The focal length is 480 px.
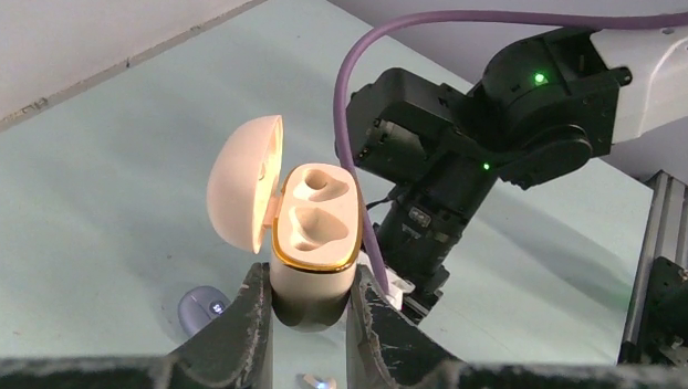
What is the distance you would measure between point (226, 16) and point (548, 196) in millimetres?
575

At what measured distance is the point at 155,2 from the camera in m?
0.647

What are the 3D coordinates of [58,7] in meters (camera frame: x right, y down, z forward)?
(-0.321, -0.210, 0.524)

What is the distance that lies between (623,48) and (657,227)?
1.745 feet

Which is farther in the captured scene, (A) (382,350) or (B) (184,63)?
(B) (184,63)

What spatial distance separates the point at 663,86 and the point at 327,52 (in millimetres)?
560

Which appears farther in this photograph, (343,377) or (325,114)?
(325,114)

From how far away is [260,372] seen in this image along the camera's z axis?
0.069 m

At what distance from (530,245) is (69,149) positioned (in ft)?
1.874

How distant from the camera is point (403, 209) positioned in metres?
0.360

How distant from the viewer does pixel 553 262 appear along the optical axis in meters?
0.614

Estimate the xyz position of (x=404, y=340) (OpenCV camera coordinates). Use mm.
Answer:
(11, 26, 85)

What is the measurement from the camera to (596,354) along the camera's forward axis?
54.0 centimetres

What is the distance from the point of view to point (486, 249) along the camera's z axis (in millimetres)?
596

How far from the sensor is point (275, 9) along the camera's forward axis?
2.707 ft

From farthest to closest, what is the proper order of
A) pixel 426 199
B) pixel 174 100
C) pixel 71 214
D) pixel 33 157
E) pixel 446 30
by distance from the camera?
pixel 446 30 > pixel 174 100 > pixel 33 157 > pixel 71 214 > pixel 426 199

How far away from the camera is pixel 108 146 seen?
1.778 ft

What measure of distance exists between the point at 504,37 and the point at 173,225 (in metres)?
0.622

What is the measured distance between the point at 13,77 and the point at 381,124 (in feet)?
1.511

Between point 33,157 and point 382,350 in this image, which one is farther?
point 33,157

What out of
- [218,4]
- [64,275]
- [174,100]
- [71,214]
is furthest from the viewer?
[218,4]

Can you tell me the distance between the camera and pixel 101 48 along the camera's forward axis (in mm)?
608

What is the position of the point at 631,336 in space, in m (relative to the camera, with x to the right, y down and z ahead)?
(0.339, 0.169, 0.568)
